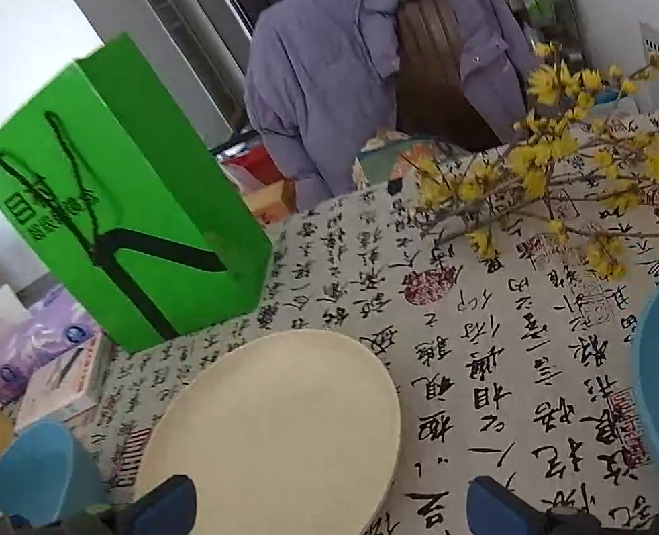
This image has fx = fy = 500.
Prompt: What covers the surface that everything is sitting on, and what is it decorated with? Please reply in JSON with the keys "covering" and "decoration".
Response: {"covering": "tablecloth", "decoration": "black East Asian calligraphy and dark red seal marks"}

Prompt: Please estimate how far the spot at pixel (207, 326) lies from the spot at pixel (276, 497). Measure in centimeters. Round it. Leave out the unit.
Response: 22

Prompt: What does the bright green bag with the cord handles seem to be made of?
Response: It seems to be made of stiff paper or card.

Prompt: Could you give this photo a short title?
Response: Tabletop with yellow blossoms and green bag

Prompt: I need the actual distance from the cream plate at (272, 457) to the tablecloth at (501, 351), not the on-screen one. Measure in centimeters. Round it. Leave out the unit.
Response: 16

Prompt: How far off is the cream plate at (272, 457) from whoever took this picture, in centimeters? Round it. Leave out the unit.
Response: 30

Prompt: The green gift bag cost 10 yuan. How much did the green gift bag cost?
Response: The green gift bag cost 10 yuan.

Prompt: Camera-to-tablecloth at (501, 351) range, in centimeters? Round it. Leave out the unit.
Response: 29

